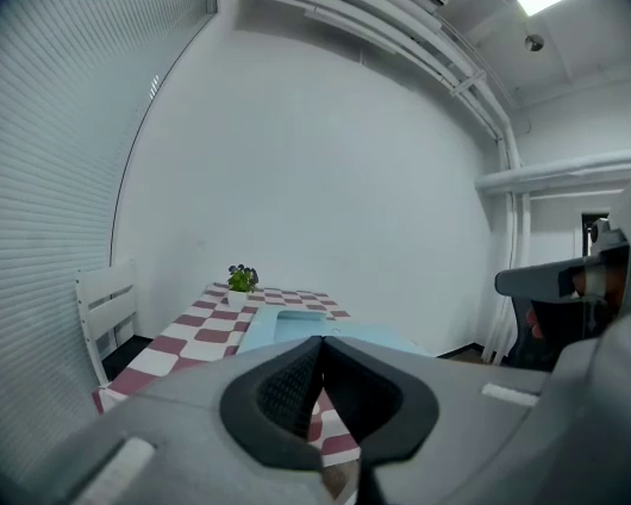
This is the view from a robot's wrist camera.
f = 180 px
* **the spot at (408, 147) range from camera:** 47 inches
* **depth of the spot at (432, 254):** 52 inches
* **3D dist the spot at (204, 267) to the spot at (314, 168):** 33 inches
* **the spot at (314, 168) depth value:** 40 inches
* **the spot at (187, 347) z-depth:** 13 inches
* **farther object (the spot at (204, 267) | the spot at (392, 305)):** the spot at (392, 305)
* **estimated depth of the spot at (378, 338):** 20 inches
